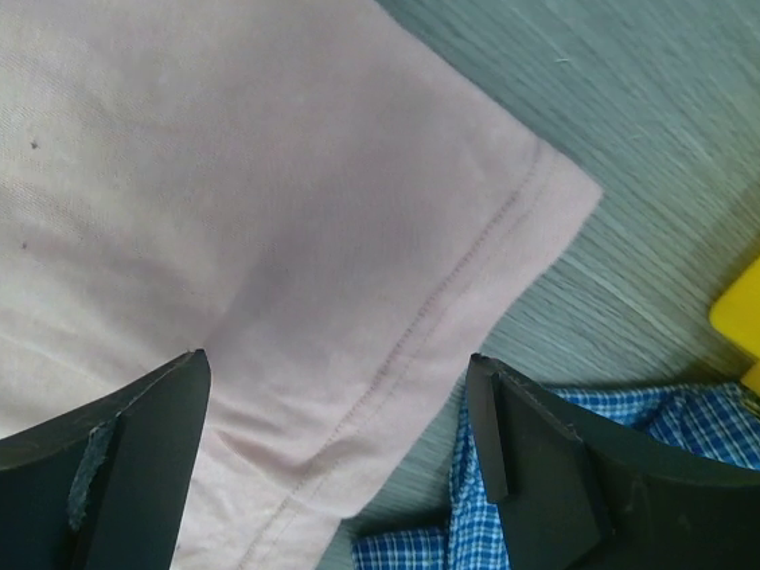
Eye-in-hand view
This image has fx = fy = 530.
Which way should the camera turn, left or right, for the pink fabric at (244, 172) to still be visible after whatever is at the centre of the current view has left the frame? Left
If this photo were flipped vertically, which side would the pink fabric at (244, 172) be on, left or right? Left
